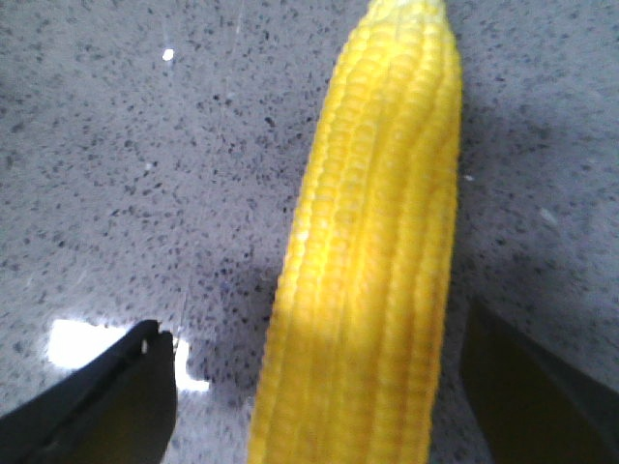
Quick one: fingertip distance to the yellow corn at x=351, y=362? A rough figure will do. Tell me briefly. 1 cm.
